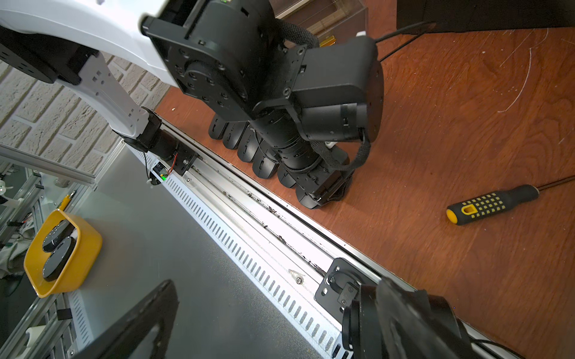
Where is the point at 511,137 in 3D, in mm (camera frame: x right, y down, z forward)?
(324, -51, 281)

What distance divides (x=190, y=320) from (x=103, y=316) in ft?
0.854

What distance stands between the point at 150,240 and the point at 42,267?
352mm

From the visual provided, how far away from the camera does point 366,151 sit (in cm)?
17.4

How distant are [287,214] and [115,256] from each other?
18.60 inches

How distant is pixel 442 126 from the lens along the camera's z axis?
32.0 centimetres

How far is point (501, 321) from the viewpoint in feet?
0.751

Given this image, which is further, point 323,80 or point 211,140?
point 211,140

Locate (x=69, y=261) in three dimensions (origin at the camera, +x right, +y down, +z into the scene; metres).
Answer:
(-0.499, 0.189, 0.479)

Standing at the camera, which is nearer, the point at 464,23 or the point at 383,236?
the point at 383,236

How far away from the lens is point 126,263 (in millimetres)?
492

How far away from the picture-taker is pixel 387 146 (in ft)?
1.124

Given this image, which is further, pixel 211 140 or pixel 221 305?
pixel 211 140

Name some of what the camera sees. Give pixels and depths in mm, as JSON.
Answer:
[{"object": "yellow bin", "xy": [62, 252], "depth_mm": 516}]

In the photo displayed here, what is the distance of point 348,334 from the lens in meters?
0.220

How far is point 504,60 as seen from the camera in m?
0.315

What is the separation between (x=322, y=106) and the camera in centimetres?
15.2

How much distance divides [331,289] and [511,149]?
12.10 inches
